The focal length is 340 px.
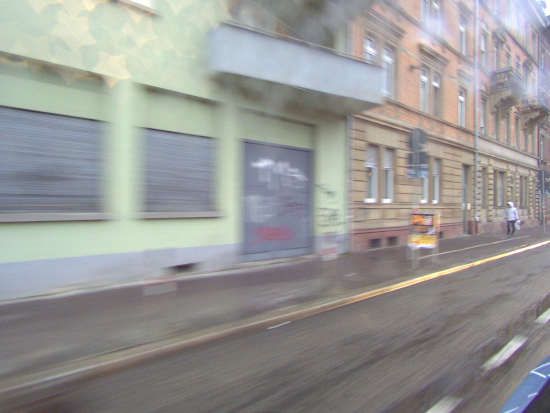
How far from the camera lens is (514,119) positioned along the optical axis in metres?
21.4

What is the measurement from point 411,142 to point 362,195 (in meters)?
2.21

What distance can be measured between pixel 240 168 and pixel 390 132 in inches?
260

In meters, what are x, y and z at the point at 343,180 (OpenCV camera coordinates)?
(2.03, -0.75, 10.23)

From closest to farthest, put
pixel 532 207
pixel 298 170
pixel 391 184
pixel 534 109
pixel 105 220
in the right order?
pixel 105 220 < pixel 298 170 < pixel 391 184 < pixel 534 109 < pixel 532 207

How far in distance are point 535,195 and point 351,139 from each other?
21764mm

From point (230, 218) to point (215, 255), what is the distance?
0.85 meters

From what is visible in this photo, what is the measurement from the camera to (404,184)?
12.6 m

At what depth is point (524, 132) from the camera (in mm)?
22872

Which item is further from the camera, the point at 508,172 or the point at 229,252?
the point at 508,172

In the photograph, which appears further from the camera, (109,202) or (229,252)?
(229,252)

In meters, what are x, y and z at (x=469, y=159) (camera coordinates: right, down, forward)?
(9.38, -2.17, 16.64)

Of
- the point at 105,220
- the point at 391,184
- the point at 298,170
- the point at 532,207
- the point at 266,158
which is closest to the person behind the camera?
the point at 105,220

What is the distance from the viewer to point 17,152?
17.0ft

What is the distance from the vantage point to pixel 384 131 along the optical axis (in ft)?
38.3

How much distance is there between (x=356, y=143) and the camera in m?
10.6

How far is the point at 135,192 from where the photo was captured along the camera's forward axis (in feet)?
20.4

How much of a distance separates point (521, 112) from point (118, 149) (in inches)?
1002

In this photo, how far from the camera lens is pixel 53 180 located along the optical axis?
5509 millimetres

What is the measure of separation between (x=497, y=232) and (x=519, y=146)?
7.63m

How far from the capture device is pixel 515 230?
1816 centimetres

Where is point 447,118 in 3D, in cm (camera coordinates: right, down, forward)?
(741, -365, 1482)

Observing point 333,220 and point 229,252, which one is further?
point 333,220
